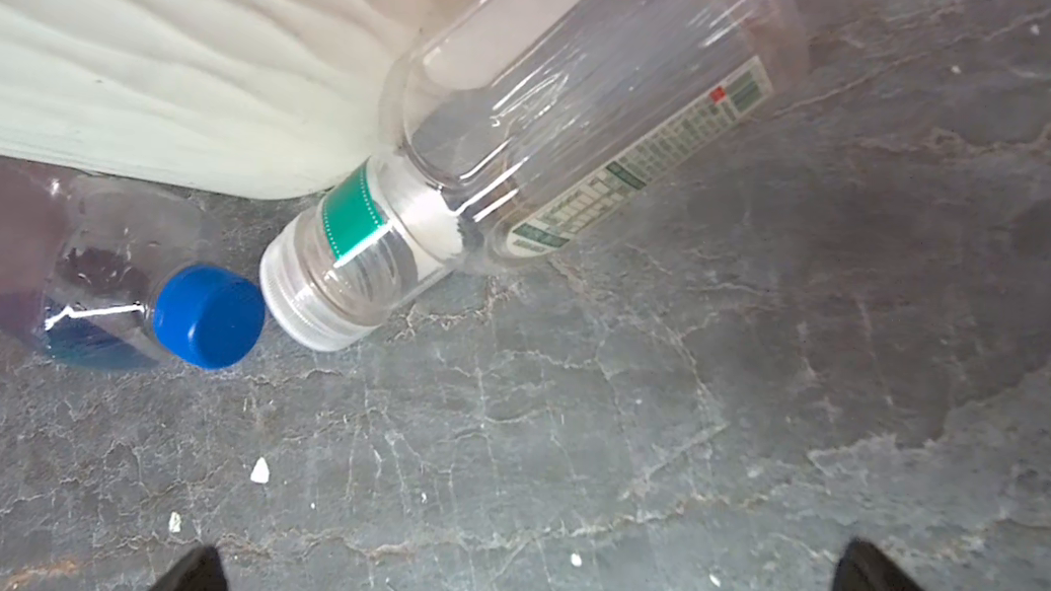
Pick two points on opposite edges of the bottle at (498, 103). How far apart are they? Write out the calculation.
True size ≈ 6.2 cm
Opposite edges: (445, 27), (586, 229)
Apparent size = √((586 − 445)² + (229 − 27)²) = 246 px
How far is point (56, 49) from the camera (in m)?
0.146
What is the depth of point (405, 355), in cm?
23.1
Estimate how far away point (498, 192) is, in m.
0.167
